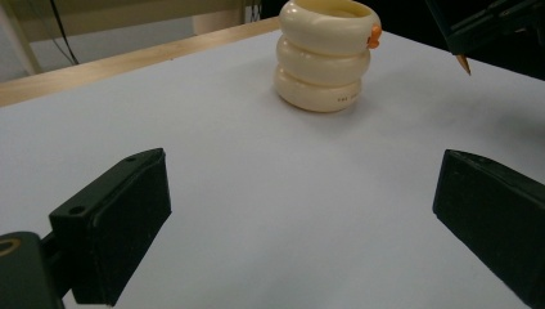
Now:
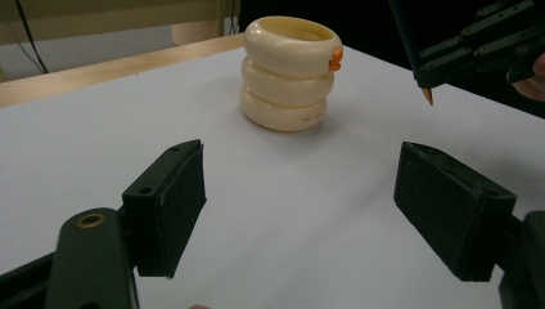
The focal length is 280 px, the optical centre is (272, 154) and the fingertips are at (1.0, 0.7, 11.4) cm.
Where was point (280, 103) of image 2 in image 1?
[316, 83]
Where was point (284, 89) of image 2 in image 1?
[320, 68]
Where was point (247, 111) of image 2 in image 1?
[281, 92]
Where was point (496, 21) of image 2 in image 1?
out of view
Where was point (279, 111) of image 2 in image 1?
[315, 91]
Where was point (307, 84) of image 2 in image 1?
[344, 63]
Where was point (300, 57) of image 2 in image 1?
[337, 34]
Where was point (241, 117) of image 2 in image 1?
[274, 99]
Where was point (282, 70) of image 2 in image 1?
[319, 48]
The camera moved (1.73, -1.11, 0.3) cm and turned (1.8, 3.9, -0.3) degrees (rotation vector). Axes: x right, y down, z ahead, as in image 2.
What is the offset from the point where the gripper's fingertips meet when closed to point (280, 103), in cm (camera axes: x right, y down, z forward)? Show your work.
In image 1: (316, 83)
Lens distortion: small
Corrected for the turn = (316, 83) rotated by (-1.8, -3.9, 0.3) degrees = (297, 93)
Parallax in x = 297 - 280 = 17 px
Pixels from centre = 297 - 272 = 25 px
Depth = (focal length × move right - pixels from centre × move ahead) / parallax = (280 × 1.73 - 25 × 0.3) / 17 = (484.4 - 7.5) / 17 = 476.9 / 17 = 28.1 cm
Right of the camera = (x - centre x) × depth / focal length = (280 - 272) × 28.1 / 280 = 0.8 cm
Down from the camera = (y - centre y) × depth / focal length = (103 - 154) × 28.1 / 280 = -5.1 cm
From the fingertips = (right, down, depth) - fingertips = (0.8, -5.1, 28.1) - (1.0, 0.7, 11.4) = (-0.2, -5.8, 16.7) cm
Between the fingers? no
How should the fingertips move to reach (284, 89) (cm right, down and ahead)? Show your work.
In image 1: (320, 68)
Lens distortion: small
Corrected for the turn = (320, 68) rotated by (-1.8, -3.9, 0.3) degrees = (301, 78)
Parallax in x = 301 - 284 = 17 px
Pixels from centre = 301 - 272 = 29 px
Depth = (focal length × move right - pixels from centre × move ahead) / parallax = (280 × 1.73 - 29 × 0.3) / 17 = (484.4 - 8.7) / 17 = 475.7 / 17 = 28.0 cm
Right of the camera = (x - centre x) × depth / focal length = (284 - 272) × 28.0 / 280 = 1.2 cm
Down from the camera = (y - centre y) × depth / focal length = (89 - 154) × 28.0 / 280 = -6.5 cm
From the fingertips = (right, down, depth) - fingertips = (1.2, -6.5, 28.0) - (1.0, 0.7, 11.4) = (0.2, -7.2, 16.6) cm
Between the fingers? no
